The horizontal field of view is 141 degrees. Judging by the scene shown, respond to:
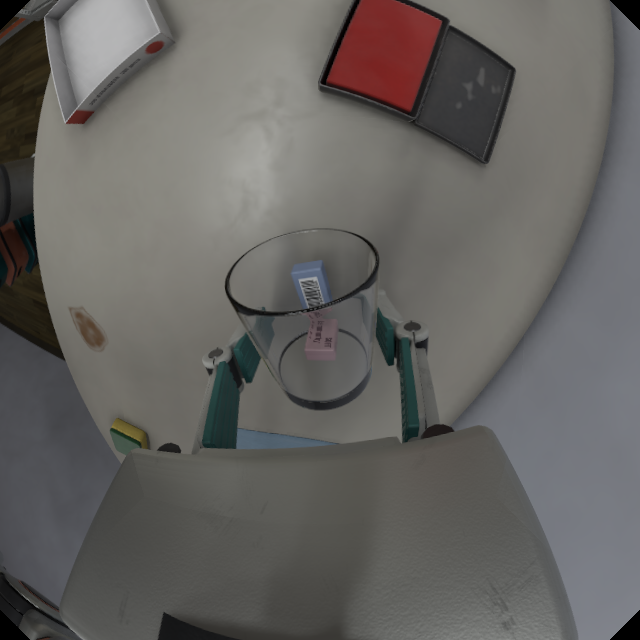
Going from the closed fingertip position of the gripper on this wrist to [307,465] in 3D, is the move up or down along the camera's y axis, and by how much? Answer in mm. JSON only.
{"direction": "down", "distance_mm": 27}

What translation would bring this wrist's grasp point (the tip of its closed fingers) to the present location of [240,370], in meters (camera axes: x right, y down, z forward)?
(-0.044, 0.027, -0.026)

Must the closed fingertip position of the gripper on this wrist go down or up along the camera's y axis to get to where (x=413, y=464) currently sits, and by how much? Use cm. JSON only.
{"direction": "down", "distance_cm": 2.5}

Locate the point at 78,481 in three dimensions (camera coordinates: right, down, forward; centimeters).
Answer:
(-142.3, 95.2, 83.5)

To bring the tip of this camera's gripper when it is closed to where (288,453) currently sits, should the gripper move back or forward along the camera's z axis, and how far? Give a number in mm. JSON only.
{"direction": "back", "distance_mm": 115}

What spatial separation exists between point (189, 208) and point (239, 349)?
0.435ft

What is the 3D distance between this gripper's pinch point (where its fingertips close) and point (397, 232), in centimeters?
10.1

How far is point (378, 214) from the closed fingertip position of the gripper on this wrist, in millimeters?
99

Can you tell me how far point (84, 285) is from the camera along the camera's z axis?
21.1 centimetres

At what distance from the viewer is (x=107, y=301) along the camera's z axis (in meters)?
0.22

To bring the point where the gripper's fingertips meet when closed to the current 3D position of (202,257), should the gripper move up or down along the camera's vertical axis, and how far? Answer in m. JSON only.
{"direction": "up", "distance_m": 0.057}

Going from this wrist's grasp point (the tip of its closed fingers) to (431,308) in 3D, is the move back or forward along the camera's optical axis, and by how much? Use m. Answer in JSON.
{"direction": "forward", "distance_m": 0.062}

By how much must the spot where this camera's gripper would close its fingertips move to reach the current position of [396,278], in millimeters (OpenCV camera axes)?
(69, -39, 46)

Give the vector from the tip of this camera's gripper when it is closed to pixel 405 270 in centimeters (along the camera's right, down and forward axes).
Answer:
(7.7, -4.6, 4.1)

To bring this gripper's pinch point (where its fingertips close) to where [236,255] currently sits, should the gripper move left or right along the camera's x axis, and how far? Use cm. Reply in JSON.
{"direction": "left", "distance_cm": 6.7}

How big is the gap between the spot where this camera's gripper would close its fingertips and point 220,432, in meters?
0.10

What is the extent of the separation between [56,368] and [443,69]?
2.60 metres

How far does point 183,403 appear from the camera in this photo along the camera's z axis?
12.15 inches

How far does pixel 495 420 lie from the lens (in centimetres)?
26.6

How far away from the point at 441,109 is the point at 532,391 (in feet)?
0.99
